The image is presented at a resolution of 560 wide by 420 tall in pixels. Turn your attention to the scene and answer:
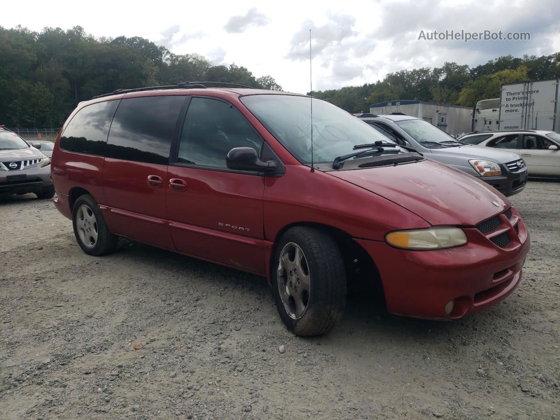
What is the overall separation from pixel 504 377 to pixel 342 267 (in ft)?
3.55

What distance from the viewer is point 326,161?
3428 millimetres

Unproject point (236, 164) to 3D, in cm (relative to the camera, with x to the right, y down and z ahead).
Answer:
(-30, -31, 328)

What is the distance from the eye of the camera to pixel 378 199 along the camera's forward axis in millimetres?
2912

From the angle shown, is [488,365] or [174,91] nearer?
[488,365]

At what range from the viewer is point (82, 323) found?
3543mm

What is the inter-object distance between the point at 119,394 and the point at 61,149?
3680 millimetres

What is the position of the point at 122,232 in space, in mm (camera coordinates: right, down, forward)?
(-1574, 221, 4793)

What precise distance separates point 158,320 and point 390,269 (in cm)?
178

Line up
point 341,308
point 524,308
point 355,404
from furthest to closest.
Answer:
point 524,308, point 341,308, point 355,404

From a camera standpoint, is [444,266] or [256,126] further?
[256,126]

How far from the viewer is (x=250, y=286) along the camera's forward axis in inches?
165

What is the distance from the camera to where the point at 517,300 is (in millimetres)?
3705

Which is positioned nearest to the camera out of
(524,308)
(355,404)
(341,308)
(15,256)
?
(355,404)

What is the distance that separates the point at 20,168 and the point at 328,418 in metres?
9.43

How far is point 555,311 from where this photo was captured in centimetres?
349

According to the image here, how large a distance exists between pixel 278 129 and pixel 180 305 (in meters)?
1.59

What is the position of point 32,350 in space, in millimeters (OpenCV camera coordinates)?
(-1629, 921, 3146)

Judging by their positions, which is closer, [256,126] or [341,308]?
[341,308]

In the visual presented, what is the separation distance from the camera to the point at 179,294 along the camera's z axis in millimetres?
4059

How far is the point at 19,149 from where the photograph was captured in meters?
10.4

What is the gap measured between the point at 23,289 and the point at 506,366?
394 centimetres

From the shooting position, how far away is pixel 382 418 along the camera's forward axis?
2350 millimetres
